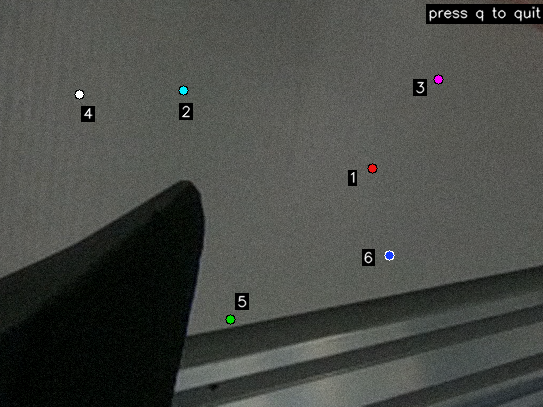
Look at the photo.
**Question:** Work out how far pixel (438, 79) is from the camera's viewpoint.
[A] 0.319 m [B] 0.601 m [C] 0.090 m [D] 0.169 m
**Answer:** A

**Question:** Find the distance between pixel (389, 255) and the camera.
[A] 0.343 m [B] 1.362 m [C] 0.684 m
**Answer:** A

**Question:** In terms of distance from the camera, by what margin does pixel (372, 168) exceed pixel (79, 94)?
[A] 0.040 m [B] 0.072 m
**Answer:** B

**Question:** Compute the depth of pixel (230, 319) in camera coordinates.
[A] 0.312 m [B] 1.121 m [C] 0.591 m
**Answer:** A

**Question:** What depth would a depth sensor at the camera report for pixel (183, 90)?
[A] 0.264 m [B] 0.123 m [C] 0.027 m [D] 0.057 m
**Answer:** A

